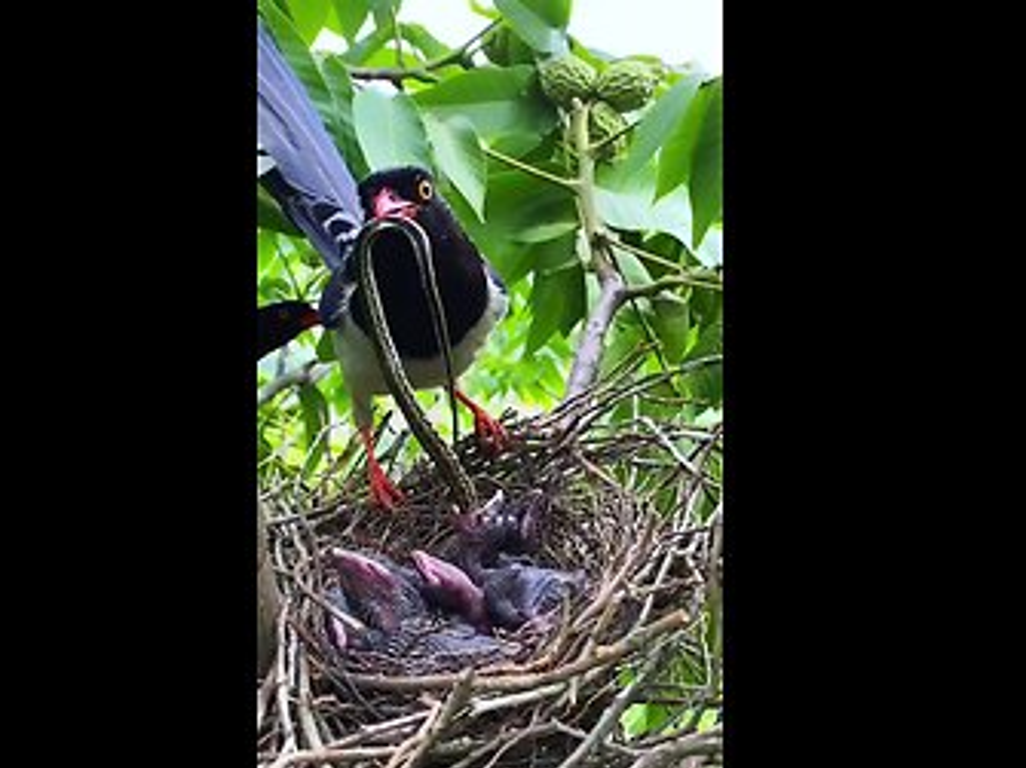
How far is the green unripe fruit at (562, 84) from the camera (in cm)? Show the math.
Endpoints: (536, 81), (596, 81)
Physical size ≈ 3.0 cm
Size in the image = 596 - 536 = 60 px
Focal length ≈ 1570 px
Depth = focal length * physical size / size in the image = 1570 * 3.0 / 60 = 78.5 cm
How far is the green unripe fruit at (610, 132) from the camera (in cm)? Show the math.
Endpoints: (605, 104), (607, 161)
Physical size ≈ 3.0 cm
Size in the image = sqrt((607 - 605)^2 + (161 - 104)^2) = 57 px
Depth = focal length * physical size / size in the image = 1570 * 3.0 / 57 = 82.6 cm
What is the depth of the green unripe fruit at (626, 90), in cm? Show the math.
Endpoints: (594, 85), (658, 85)
Physical size ≈ 3.2 cm
Size in the image = 658 - 594 = 64 px
Depth = focal length * physical size / size in the image = 1570 * 3.2 / 64 = 78.5 cm
